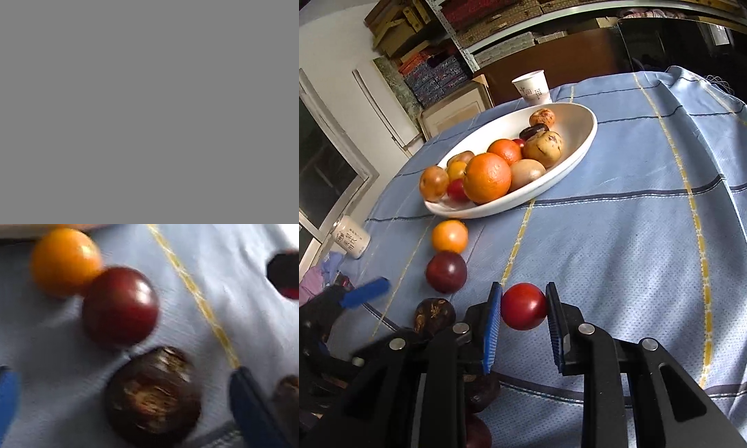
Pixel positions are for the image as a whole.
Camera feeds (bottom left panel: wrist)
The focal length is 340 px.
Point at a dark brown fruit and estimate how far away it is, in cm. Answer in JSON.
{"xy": [153, 398], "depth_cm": 13.3}
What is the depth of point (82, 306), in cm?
16.0
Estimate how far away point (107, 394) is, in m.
0.138
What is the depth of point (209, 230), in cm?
24.1
